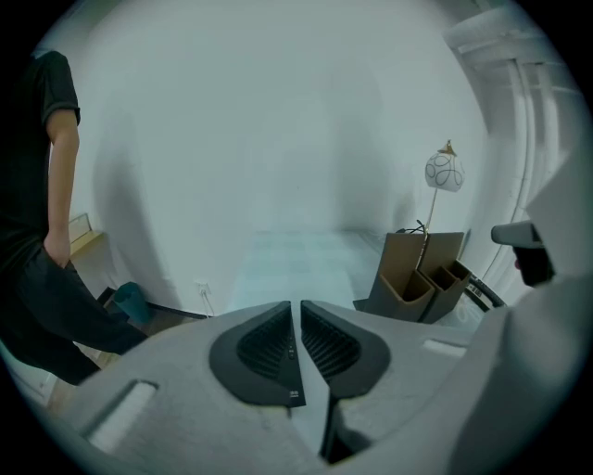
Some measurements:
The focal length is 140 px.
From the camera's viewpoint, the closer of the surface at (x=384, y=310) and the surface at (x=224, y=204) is the surface at (x=384, y=310).
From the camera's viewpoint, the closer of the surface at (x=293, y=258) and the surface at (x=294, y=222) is the surface at (x=293, y=258).
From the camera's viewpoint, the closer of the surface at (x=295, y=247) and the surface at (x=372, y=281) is the surface at (x=372, y=281).
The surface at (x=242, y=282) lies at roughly 29 centimeters from the camera.
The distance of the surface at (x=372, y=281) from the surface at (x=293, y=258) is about 21 centimeters.
